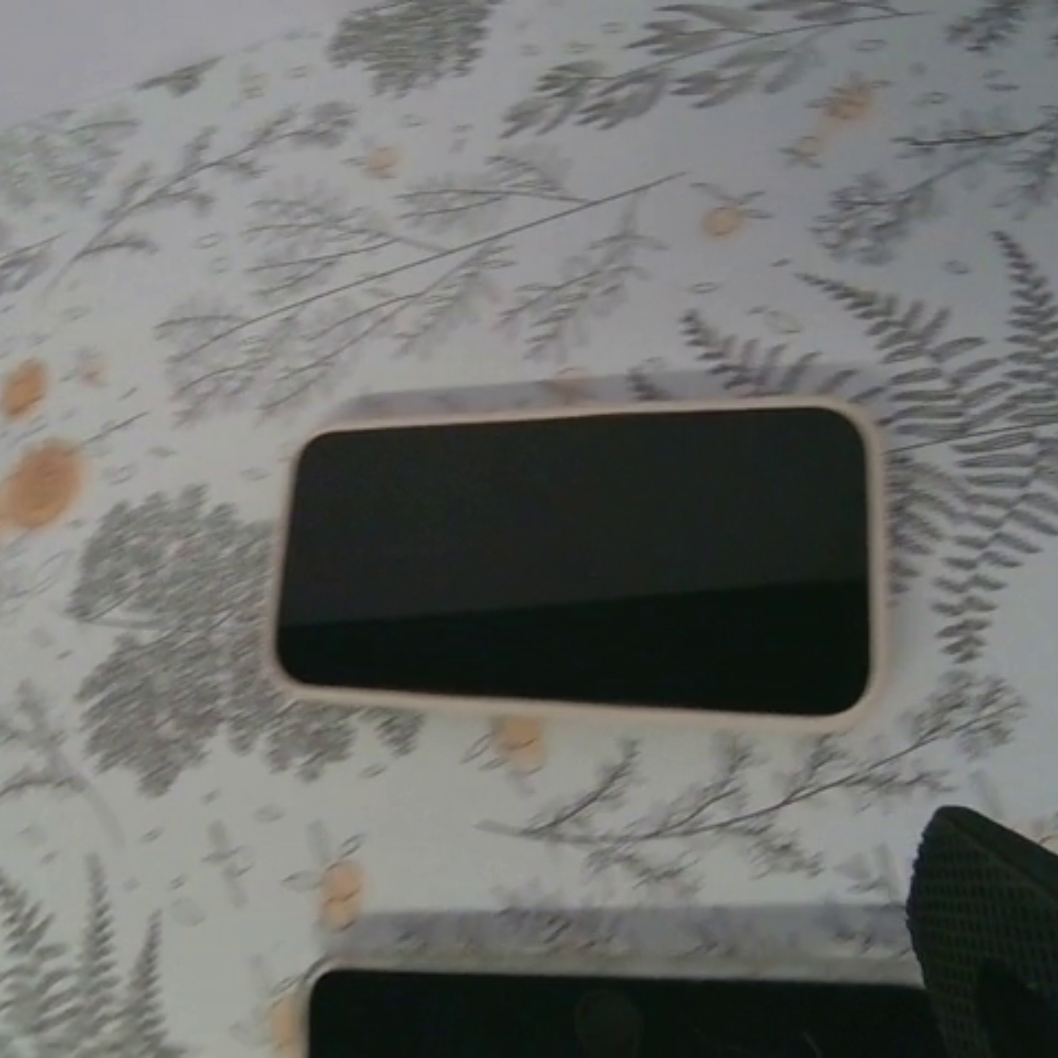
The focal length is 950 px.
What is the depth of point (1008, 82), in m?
0.225
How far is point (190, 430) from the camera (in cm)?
29.3
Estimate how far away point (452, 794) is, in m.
0.237
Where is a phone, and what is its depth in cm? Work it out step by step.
Pixel: (549, 560)
Endpoints: (278, 563), (882, 563)
Size in the image = 882 - 278 = 604 px
True size ~ 14.7 cm
Depth = focal length * true size / size in the image = 950 * 14.7 / 604 = 23.1 cm
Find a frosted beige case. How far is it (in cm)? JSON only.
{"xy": [355, 695], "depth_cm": 24.0}
